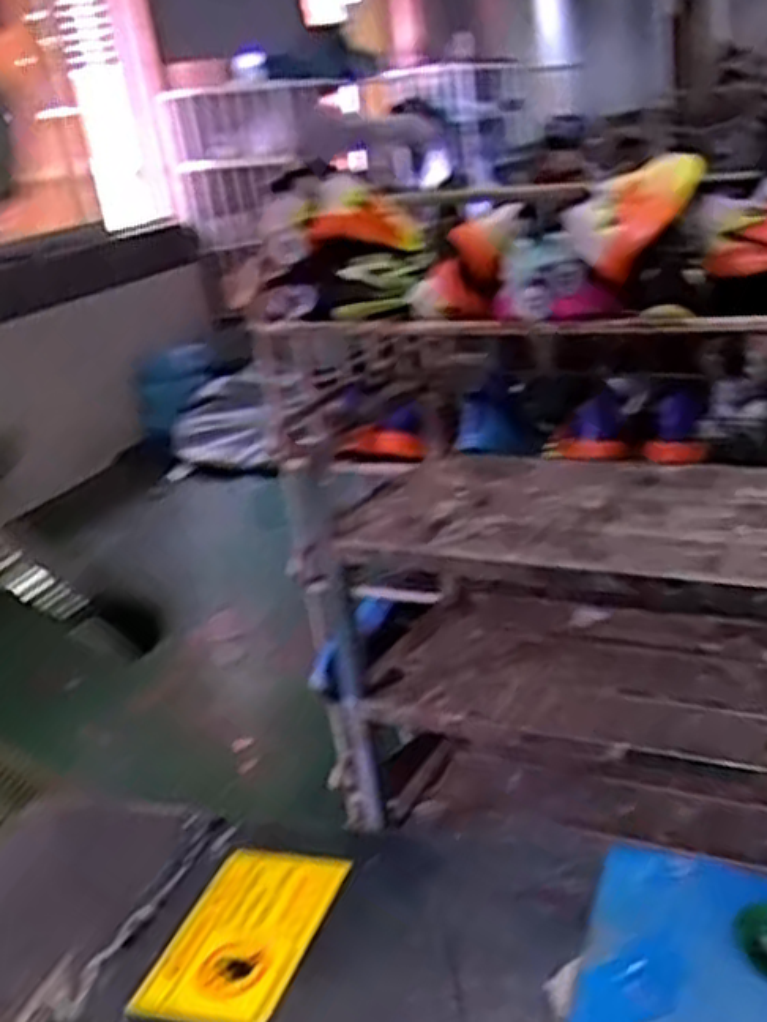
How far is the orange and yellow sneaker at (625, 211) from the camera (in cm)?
130.8
